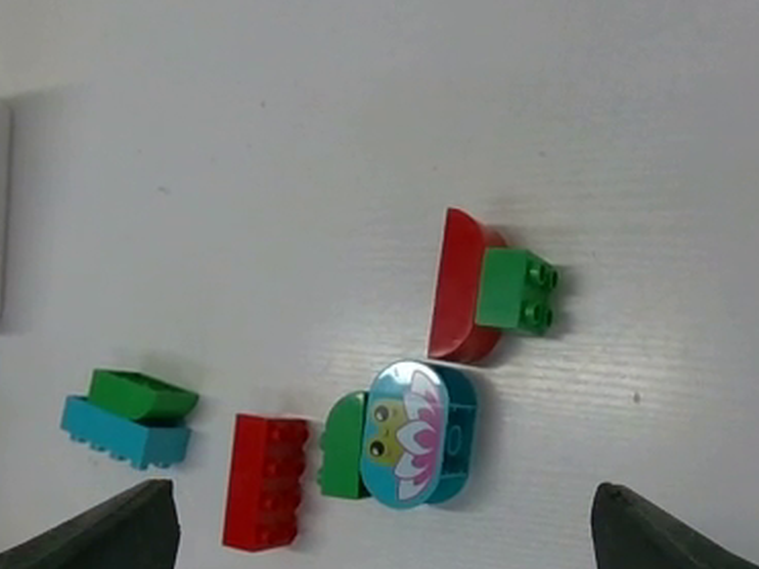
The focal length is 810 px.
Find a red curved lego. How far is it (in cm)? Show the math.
Pixel: (461, 338)
Endpoints: (460, 363), (480, 225)
Size in pixels = √((480 - 460)² + (363 - 225)²) = 139 px
True size ≈ 5.7 cm
Distance = focal length · true size / size in pixels = 810 · 5.7 / 139 = 33.2 cm
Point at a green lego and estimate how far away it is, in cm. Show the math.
Pixel: (514, 291)
Endpoints: (511, 328), (524, 249)
Size in pixels = √((524 - 511)² + (328 - 249)²) = 80 px
True size ≈ 3.1 cm
Distance = focal length · true size / size in pixels = 810 · 3.1 / 80 = 31.4 cm
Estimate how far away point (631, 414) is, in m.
0.33
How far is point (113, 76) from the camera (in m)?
0.47
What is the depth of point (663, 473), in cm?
31.9
